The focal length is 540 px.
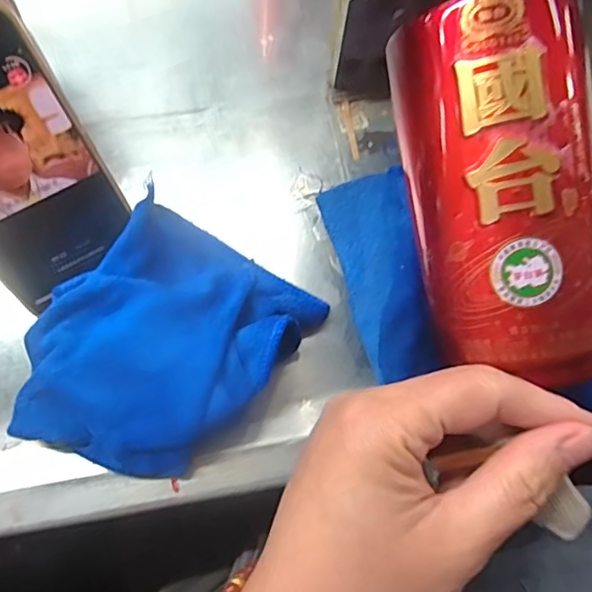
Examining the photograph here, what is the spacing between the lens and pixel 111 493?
0.29 metres

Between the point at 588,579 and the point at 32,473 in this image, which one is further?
the point at 32,473

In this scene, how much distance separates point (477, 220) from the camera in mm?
223

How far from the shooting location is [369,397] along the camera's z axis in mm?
180

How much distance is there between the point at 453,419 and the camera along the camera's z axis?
0.569ft

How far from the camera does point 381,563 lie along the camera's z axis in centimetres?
16.2

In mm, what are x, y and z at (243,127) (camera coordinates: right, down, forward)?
(-34, -109, 345)

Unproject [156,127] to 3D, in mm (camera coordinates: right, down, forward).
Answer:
(-89, -108, 343)

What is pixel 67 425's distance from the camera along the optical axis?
0.28 metres

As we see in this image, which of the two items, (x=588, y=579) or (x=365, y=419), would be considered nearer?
(x=365, y=419)

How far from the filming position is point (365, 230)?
1.000 feet

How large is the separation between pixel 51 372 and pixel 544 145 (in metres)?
0.26

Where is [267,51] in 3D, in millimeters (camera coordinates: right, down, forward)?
(-19, -162, 354)

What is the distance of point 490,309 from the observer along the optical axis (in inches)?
9.00

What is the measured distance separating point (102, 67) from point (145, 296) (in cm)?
16.8

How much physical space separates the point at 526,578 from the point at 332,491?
0.12m

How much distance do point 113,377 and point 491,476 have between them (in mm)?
183

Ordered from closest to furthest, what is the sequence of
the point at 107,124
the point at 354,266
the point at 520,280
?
1. the point at 520,280
2. the point at 354,266
3. the point at 107,124

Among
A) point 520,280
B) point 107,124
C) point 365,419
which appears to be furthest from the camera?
point 107,124

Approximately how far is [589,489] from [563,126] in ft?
0.71

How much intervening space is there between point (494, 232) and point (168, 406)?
175 mm

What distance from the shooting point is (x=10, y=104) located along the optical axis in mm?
225

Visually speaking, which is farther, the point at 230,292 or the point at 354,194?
the point at 354,194
